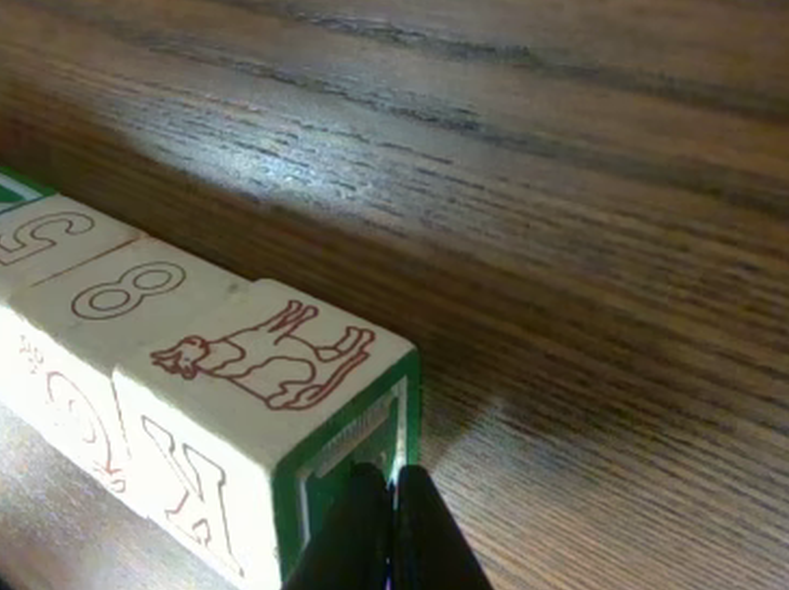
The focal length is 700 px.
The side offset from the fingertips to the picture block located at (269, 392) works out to 0.015 meters to the left.
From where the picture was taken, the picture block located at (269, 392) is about 0.090 meters away.
